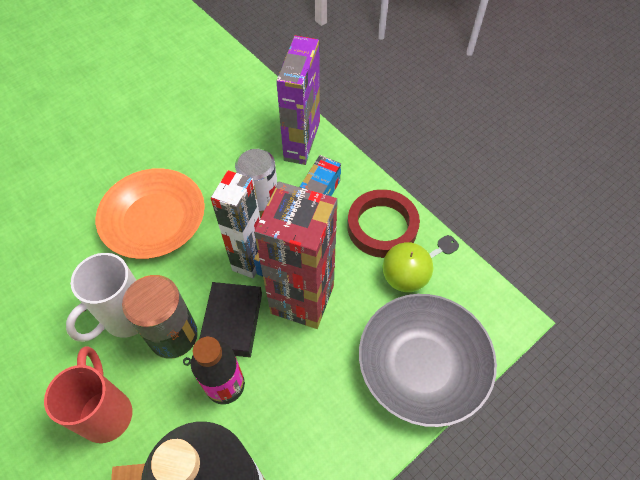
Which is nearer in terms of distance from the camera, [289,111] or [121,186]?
[289,111]

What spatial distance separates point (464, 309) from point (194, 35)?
2.369 feet

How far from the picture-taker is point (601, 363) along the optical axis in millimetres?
1665

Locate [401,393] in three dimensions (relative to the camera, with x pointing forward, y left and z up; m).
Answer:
(0.708, -0.104, -0.195)

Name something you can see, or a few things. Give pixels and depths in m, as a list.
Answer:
- bowl (427, 360): 0.731 m

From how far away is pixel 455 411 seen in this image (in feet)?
2.232

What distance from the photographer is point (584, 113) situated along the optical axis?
85.49 inches

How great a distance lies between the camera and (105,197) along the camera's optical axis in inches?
33.18

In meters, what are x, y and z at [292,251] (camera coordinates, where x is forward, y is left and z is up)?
(0.588, 0.029, -0.012)

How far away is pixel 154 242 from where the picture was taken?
0.823 meters

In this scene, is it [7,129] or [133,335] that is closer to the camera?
[133,335]

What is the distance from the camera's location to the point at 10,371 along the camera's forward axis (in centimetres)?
73.0

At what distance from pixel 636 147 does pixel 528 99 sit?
43.4 centimetres

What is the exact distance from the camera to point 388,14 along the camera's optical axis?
247.2 cm

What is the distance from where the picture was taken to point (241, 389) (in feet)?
2.310

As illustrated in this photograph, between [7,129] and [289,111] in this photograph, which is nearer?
[289,111]

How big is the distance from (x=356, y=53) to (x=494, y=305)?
1.802 meters

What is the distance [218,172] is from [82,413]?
40.3 cm
